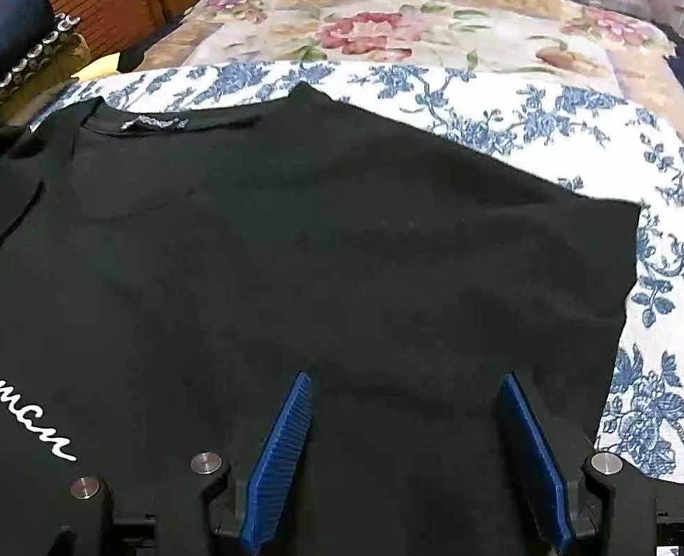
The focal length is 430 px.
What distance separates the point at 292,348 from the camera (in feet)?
0.42

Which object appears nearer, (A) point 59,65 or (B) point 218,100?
(B) point 218,100

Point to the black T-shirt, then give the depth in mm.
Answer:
(283, 282), 145 mm

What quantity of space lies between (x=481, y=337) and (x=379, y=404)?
35 mm

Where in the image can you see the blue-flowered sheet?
[654,339]

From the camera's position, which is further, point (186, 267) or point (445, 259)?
point (186, 267)

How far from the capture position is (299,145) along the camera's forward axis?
0.617 ft

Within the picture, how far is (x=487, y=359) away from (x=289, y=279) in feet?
0.22

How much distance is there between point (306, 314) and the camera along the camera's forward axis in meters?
0.14

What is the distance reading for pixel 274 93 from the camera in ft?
0.77

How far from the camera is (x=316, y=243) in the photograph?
15.2 cm

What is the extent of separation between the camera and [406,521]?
0.10 meters

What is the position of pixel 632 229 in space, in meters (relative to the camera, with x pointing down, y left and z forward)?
(-0.018, -0.104, 0.132)

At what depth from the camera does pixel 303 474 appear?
109 millimetres

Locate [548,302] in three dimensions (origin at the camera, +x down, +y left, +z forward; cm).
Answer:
(0.8, -6.1, 12.0)

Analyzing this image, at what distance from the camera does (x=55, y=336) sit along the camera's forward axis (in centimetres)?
15.2

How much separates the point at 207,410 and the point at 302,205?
0.272 ft

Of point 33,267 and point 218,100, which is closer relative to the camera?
point 33,267

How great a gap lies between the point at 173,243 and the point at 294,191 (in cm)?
5.3
